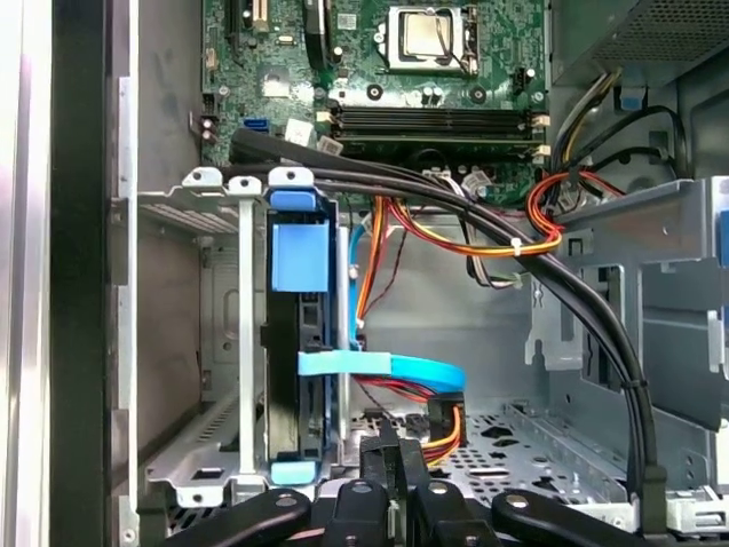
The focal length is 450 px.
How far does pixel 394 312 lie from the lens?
0.335 meters

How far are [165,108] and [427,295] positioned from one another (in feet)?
0.689

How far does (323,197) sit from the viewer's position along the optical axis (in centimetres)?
18.4

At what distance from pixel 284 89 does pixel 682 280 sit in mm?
267

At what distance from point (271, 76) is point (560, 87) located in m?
0.215

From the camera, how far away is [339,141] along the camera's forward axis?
0.944 ft

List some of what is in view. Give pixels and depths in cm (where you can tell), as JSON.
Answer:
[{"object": "disk", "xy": [286, 343], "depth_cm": 17.9}, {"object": "blue flat cable", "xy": [387, 366]}]

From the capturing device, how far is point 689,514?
0.171 metres

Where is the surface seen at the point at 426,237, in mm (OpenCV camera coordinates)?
(34, -20, 249)

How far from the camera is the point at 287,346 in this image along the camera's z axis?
179 mm

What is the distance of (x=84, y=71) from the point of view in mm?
157

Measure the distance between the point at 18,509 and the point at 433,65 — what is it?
0.436 m

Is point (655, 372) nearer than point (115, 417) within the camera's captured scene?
No

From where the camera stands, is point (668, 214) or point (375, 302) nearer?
point (668, 214)

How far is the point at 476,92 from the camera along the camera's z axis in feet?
1.069

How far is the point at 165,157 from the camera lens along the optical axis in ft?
0.813

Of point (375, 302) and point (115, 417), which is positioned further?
point (375, 302)

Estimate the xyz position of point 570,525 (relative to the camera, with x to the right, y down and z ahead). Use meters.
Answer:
(0.044, 0.054, 0.096)
